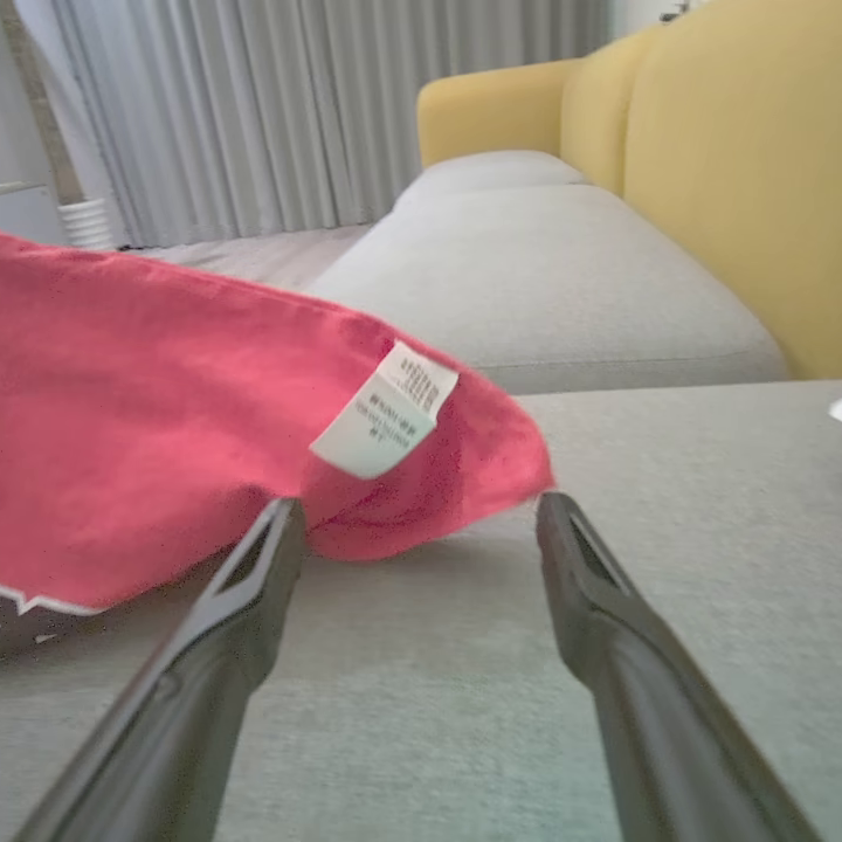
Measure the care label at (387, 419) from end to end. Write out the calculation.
Physical size: about 4.7 cm
Endpoints: (345, 472), (433, 362)
Size in the image = sqrt((433 - 345)^2 + (472 - 362)^2) = 141 px
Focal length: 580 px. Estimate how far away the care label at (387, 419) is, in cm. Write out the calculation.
Depth = focal length * physical size / size in the image = 580 * 4.7 / 141 = 19.3 cm
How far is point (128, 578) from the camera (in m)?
0.194
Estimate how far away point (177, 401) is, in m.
0.205
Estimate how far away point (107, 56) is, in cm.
319.1
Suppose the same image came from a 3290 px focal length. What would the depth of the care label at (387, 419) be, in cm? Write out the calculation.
Depth = focal length * physical size / size in the image = 3290 * 4.7 / 141 = 109.7 cm
